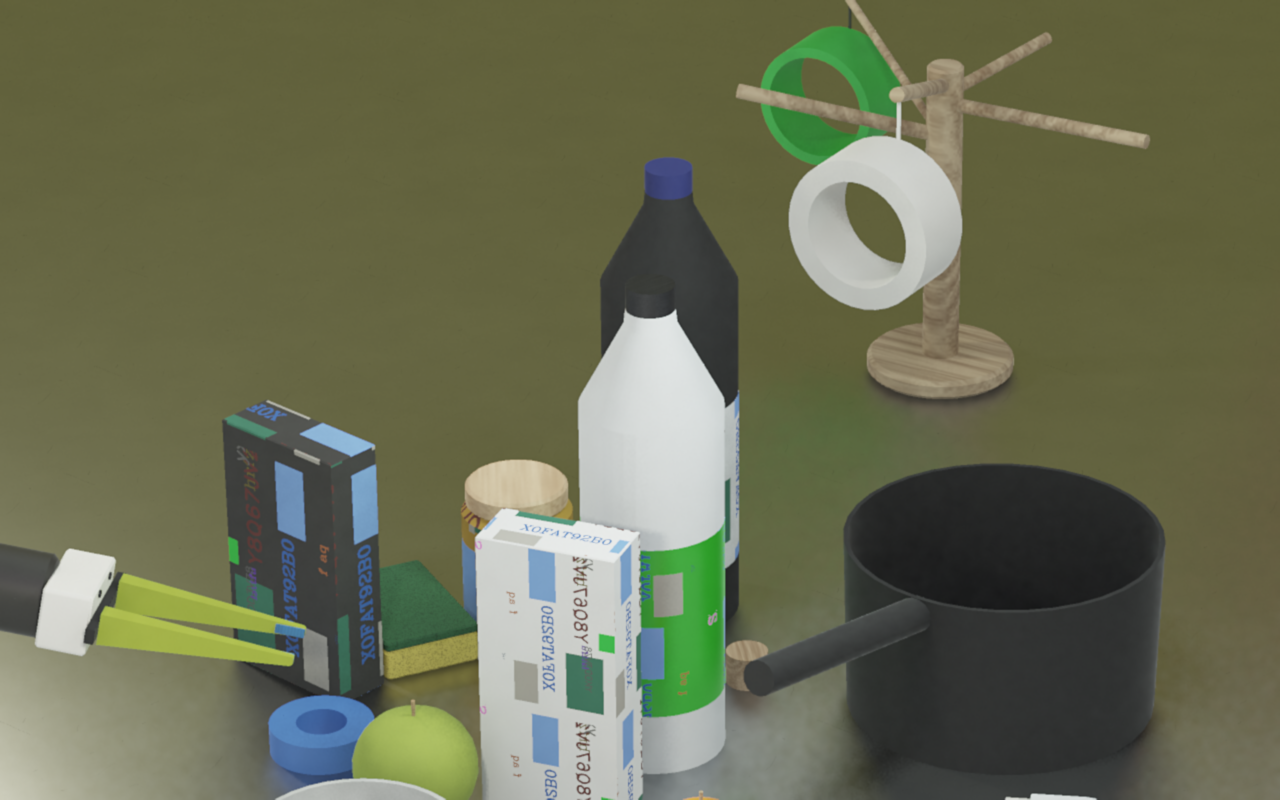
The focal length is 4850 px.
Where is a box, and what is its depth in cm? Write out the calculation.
Location: (559, 659)
Edges: (479, 655), (640, 653)
Size in the image = sqrt((640 - 479)^2 + (655 - 653)^2) = 161 px
True size ≈ 9.7 cm
Depth = focal length * true size / size in the image = 4850 * 9.7 / 161 = 292.2 cm
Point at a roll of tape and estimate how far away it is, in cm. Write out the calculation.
Location: (317, 734)
Edges: (269, 735), (359, 735)
Size in the image = 359 - 269 = 90 px
True size ≈ 5.6 cm
Depth = focal length * true size / size in the image = 4850 * 5.6 / 90 = 301.8 cm
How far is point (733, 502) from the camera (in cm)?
312.8
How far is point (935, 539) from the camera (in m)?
3.11
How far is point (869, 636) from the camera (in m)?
2.89
